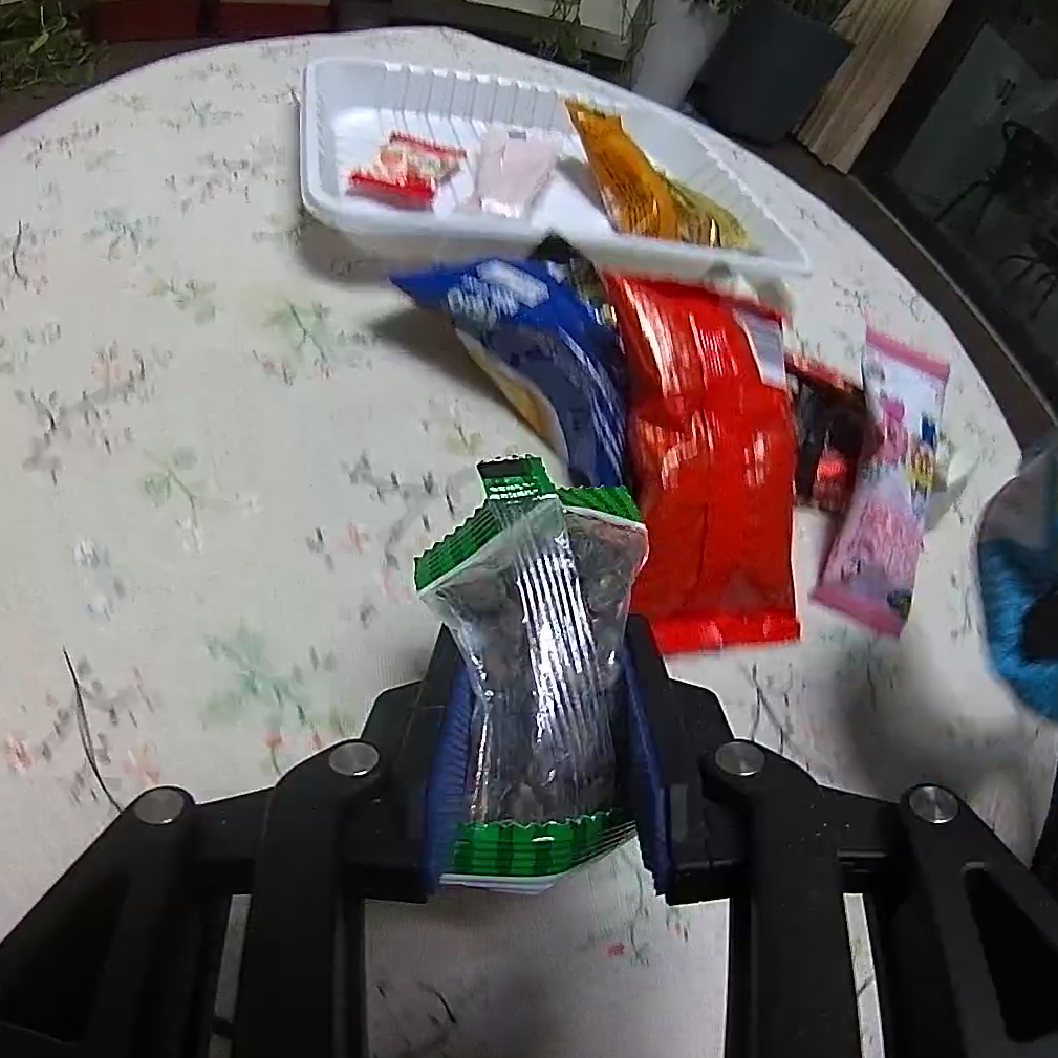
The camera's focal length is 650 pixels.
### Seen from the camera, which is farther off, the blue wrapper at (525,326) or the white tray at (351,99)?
white tray

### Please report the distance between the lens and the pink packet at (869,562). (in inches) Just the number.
8.9

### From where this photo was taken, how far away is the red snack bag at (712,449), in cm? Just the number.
19.4

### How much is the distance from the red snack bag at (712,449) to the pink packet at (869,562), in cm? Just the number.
9.1

